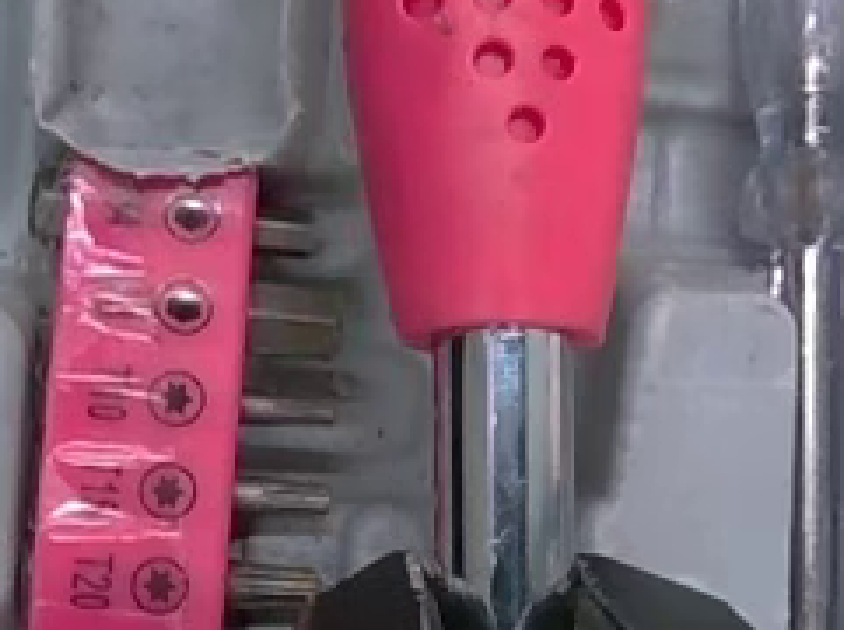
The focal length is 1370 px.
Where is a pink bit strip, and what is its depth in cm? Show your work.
Location: (155, 267)
Edge pixels: (44, 441), (232, 456)
Size in pixels = √((232 - 44)² + (456 - 441)²) = 189 px
Real size ≈ 1.5 cm
Distance = focal length × real size / size in pixels = 1370 × 1.5 / 189 = 10.9 cm
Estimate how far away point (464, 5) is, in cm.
9.4
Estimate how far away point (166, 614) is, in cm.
11.1
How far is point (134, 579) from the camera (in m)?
0.11
